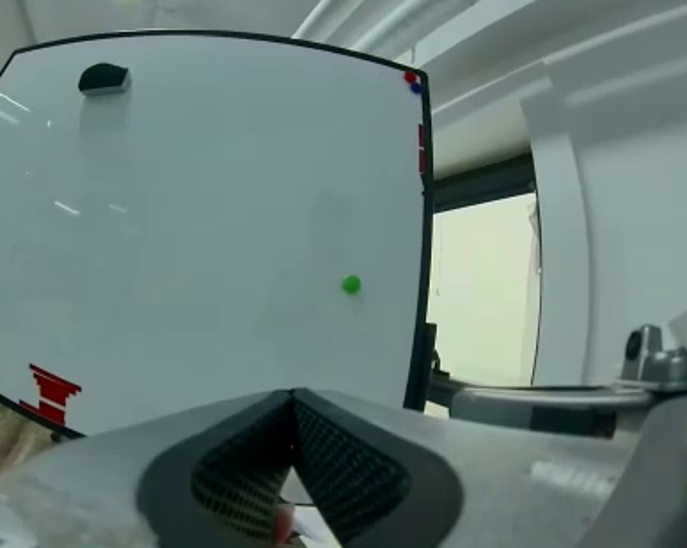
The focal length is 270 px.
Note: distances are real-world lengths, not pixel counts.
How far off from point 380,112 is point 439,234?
0.832 m

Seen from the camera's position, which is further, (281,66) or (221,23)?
(221,23)

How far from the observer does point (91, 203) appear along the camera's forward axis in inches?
13.34

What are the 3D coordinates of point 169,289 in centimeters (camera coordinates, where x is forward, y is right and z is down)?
(37.9, -28.2, 3.2)

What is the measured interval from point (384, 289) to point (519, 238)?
0.804 m

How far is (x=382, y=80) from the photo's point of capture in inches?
20.27

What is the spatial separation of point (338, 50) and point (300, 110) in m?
0.206

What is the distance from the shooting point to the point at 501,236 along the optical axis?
40.39 inches

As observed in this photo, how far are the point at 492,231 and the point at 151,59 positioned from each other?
49.25 inches

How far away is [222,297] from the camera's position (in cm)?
40.4

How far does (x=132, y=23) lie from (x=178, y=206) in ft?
7.688

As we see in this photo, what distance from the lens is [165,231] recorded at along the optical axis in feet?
1.248

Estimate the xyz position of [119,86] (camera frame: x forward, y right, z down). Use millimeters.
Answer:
(341, -438, -385)

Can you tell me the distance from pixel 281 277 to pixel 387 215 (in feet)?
0.739

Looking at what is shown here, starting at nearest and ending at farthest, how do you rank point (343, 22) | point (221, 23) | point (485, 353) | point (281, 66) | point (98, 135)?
point (98, 135) → point (281, 66) → point (343, 22) → point (485, 353) → point (221, 23)

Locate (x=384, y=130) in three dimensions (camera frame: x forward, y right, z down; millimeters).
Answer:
(504, 92, -288)

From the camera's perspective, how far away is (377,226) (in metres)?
0.485

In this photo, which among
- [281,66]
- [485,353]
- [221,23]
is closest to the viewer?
[281,66]

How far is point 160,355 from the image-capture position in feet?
1.211

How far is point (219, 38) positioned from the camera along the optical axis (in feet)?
1.379

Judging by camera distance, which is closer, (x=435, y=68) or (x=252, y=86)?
(x=252, y=86)

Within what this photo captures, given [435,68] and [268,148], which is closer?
[268,148]

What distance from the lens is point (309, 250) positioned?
0.448m
